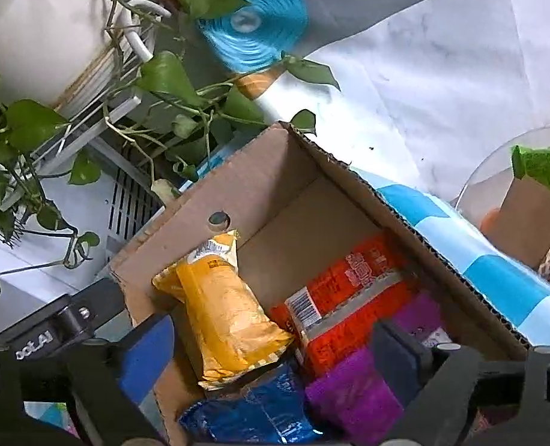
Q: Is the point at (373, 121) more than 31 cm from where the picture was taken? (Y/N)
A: Y
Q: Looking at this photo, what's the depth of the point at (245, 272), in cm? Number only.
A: 37
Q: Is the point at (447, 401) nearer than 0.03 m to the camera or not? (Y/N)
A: N
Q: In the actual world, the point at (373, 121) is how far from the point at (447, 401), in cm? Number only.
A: 46
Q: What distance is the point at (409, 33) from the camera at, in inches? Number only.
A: 16
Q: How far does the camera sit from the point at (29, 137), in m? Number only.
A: 0.32
